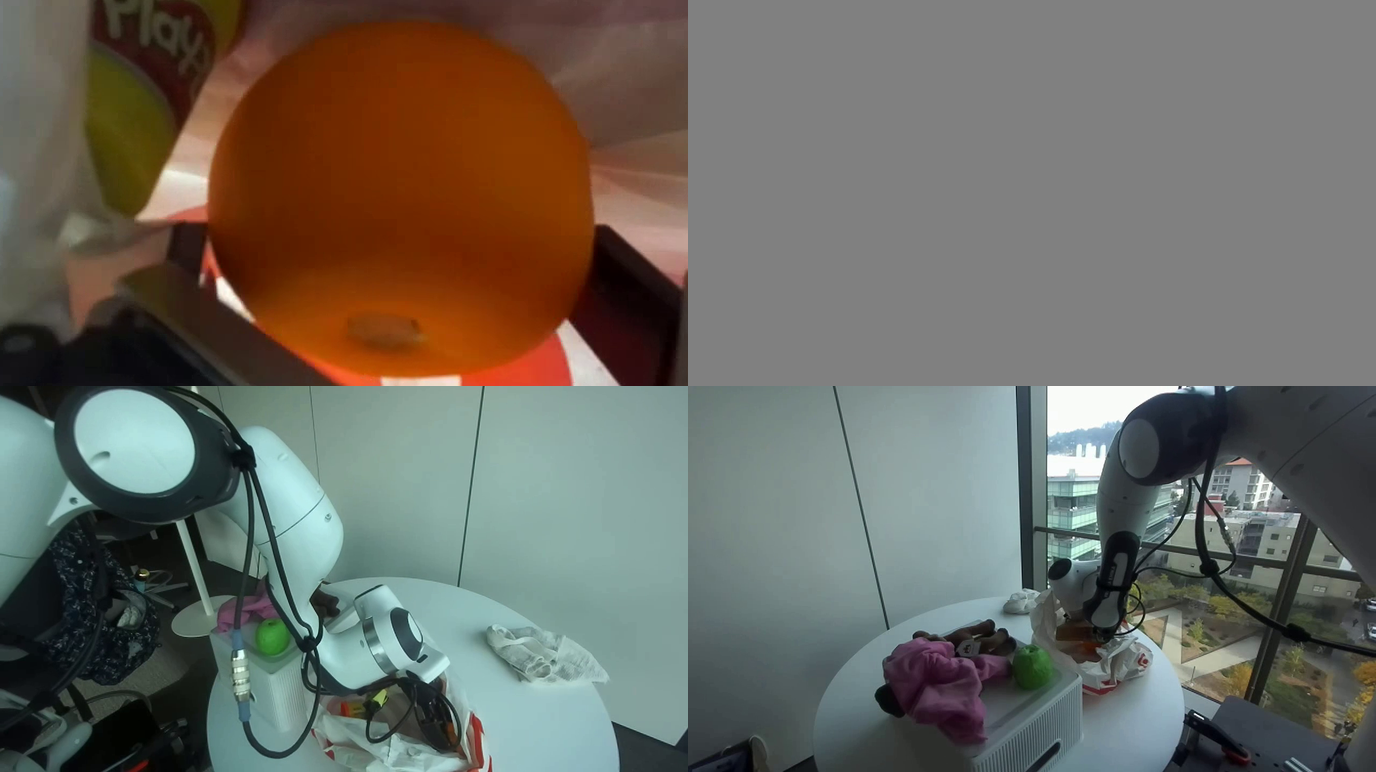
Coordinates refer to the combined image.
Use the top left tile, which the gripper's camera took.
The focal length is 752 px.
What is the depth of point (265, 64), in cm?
16.7
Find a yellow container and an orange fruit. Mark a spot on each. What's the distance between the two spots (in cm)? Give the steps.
Yellow container: pixel (168, 12), depth ≈ 12.3 cm
Orange fruit: pixel (397, 177), depth ≈ 12.1 cm
Difference in the image plane ≈ 4.6 cm
Depth difference = 12.3 − 12.1 = 0.2 cm
Straight-line distance = √(difference in the image plane² + depth difference²) = √(4.6² + 0.2²) = 4.6 cm
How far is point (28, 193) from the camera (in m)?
0.101
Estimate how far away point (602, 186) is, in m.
0.173
